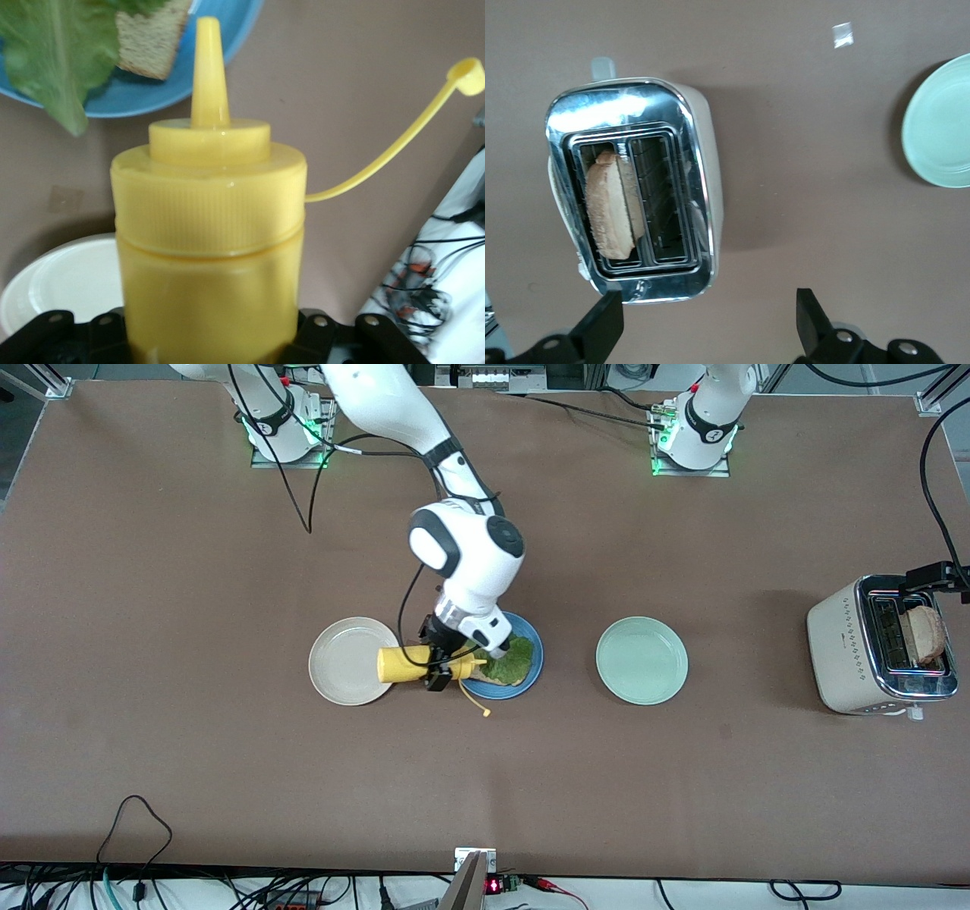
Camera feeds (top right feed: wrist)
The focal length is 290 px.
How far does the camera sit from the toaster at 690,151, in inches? 11.3 in.
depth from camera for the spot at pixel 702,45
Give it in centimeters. 42.4 cm.
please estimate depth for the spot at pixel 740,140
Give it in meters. 0.464 m.
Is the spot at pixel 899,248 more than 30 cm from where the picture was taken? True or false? True.
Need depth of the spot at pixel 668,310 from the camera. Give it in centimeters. 55.9 cm.
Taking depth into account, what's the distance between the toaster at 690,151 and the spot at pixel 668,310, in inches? 15.4 in.
